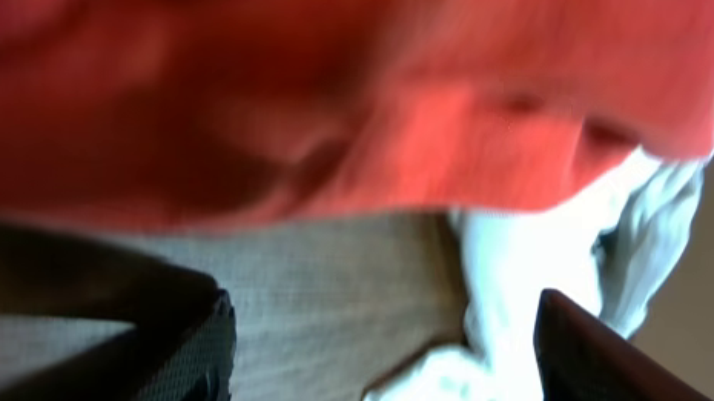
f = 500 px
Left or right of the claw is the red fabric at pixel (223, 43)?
left
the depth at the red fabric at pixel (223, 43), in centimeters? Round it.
7 cm
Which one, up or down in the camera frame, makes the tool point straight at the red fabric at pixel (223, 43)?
up
